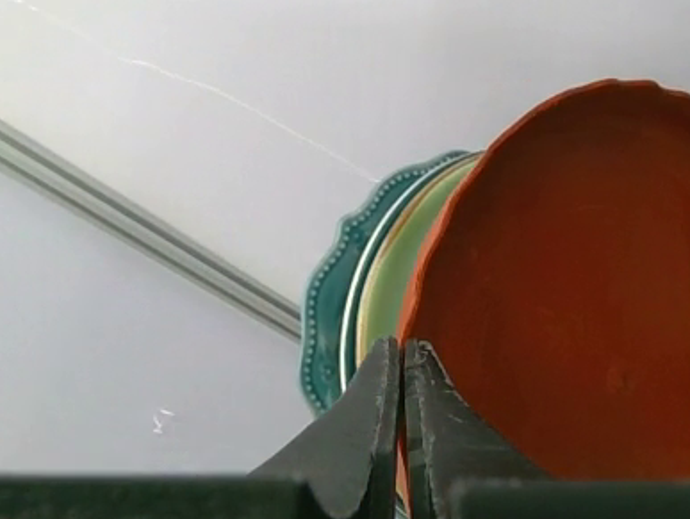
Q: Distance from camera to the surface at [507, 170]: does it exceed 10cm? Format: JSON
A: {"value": true}
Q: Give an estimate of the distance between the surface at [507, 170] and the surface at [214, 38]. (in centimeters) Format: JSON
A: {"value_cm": 48.6}
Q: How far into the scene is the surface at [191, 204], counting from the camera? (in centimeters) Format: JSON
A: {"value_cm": 76.5}
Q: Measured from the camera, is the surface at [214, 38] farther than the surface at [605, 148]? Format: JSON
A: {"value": true}
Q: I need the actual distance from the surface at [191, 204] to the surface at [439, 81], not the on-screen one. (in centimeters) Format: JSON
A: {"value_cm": 30.7}
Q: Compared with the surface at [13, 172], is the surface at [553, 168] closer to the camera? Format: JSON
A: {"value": true}
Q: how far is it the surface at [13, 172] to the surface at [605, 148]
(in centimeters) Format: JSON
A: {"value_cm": 66.9}
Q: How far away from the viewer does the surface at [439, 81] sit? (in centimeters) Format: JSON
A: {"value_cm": 61.2}
